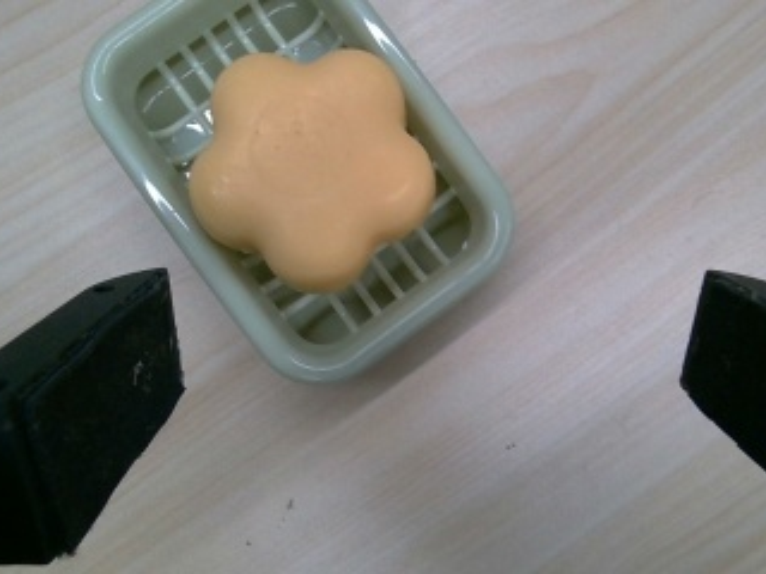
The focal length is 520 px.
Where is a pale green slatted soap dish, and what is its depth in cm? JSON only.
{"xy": [479, 204], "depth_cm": 15.0}
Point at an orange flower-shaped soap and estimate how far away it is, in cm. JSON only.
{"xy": [314, 168], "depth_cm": 13.3}
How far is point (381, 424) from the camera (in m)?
0.18
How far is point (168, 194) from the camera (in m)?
0.15
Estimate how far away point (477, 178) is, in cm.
14.8
